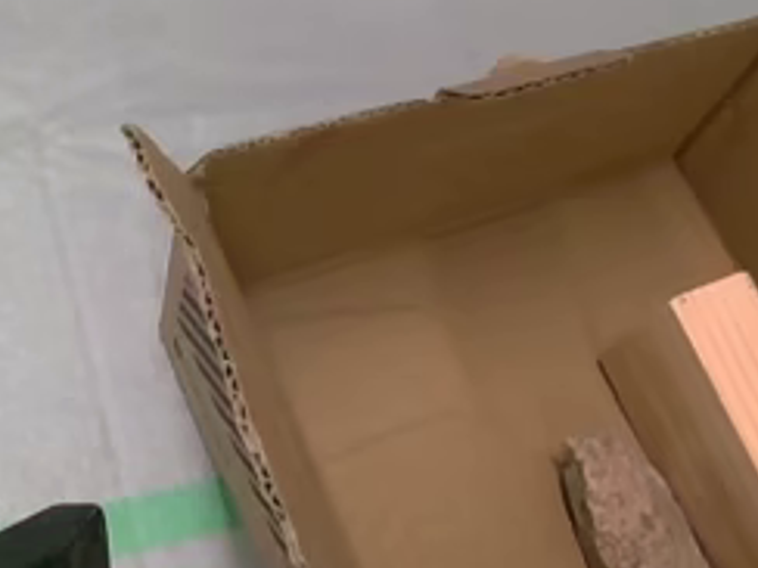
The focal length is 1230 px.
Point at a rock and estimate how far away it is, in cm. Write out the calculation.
Position in the image: (647, 563)
Endpoints: (579, 541), (674, 503)
Apparent size = sqrt((674 - 579)^2 + (541 - 503)^2) = 102 px
True size ≈ 3.6 cm
Distance from the camera = focal length * true size / apparent size = 1230 * 3.6 / 102 = 43.4 cm
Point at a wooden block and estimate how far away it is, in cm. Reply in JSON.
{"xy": [709, 380], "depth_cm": 40.2}
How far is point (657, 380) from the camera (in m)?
0.43
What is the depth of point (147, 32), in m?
0.47
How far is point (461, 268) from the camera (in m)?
0.46
